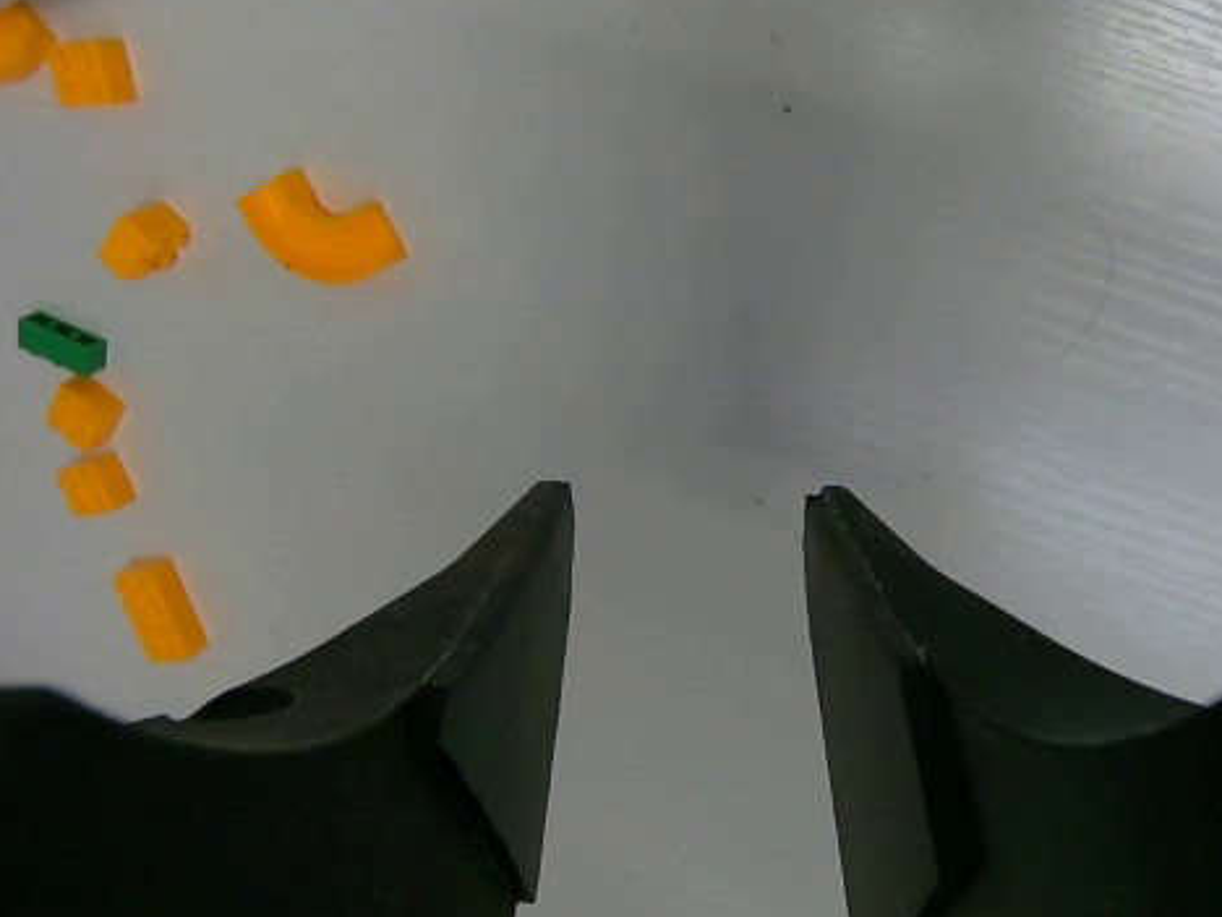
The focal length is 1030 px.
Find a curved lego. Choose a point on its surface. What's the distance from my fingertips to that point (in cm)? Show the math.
Where the fingertips would meet: at (686, 504), depth ~ 14.9 cm
Curved lego: at (335, 249), depth ~ 25.2 cm
Forward = object depth - fingertip depth = 25.2 - 14.9 = 10.3 cm
Right of the fingertips ~ -8.8 cm
Down from the fingertips ~ -4.7 cm
Distance = sqrt(forward**2 + right**2 + down**2) = sqrt(10.3**2 + (-8.8)**2 + (-4.7)**2) = 14.3 cm
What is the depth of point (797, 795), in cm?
27.9
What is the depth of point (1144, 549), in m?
0.23
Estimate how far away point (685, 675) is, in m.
0.28
